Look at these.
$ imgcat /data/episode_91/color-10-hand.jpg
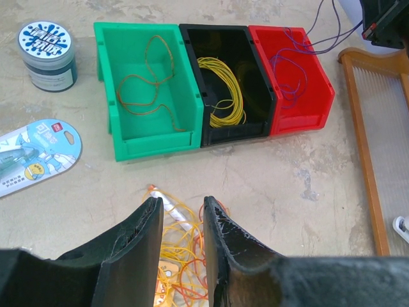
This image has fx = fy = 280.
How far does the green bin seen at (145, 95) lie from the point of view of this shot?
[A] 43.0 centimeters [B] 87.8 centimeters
A
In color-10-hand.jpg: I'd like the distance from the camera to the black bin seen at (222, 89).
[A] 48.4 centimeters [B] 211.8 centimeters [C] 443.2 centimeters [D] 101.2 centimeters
A
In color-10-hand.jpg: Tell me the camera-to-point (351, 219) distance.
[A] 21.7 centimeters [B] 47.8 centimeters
B
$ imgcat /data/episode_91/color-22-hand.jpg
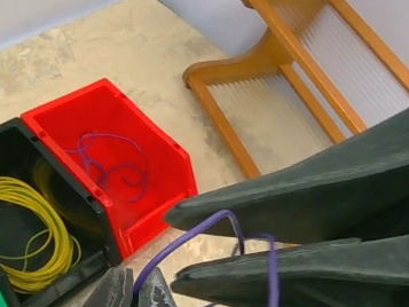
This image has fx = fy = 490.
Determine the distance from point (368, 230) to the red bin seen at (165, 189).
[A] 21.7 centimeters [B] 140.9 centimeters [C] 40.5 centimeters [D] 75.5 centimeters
C
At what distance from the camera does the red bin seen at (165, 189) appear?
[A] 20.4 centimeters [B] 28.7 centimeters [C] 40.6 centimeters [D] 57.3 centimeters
D
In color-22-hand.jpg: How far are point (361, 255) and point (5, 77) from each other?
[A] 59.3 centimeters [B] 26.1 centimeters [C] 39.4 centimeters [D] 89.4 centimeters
A
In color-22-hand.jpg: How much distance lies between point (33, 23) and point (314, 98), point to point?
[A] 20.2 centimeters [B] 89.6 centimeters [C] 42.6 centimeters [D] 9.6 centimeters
C
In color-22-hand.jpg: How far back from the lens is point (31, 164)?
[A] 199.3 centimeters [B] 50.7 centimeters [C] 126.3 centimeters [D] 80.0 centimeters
B
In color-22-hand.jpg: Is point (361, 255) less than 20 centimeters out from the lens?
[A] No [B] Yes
B
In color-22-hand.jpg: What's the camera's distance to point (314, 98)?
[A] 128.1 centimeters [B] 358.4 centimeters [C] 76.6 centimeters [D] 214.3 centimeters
C
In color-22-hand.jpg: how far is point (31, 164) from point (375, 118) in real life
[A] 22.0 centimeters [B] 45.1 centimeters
B
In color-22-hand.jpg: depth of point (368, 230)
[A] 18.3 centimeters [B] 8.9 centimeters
A
